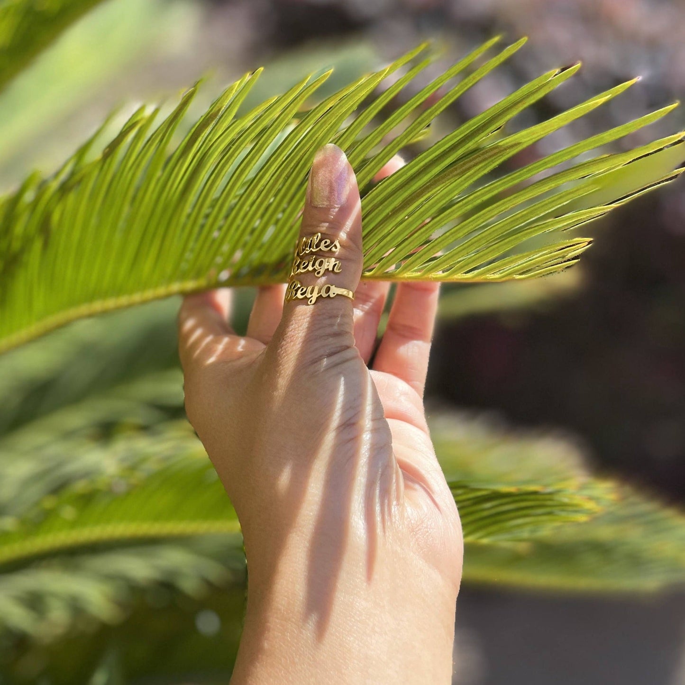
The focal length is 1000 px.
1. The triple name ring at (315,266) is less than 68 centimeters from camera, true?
yes
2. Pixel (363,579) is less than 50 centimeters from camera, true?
yes
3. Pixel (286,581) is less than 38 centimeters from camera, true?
yes
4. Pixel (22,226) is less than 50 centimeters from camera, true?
yes
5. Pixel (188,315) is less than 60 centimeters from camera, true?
yes
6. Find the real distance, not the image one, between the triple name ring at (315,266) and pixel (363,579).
About 8.9 centimeters, straight-line.
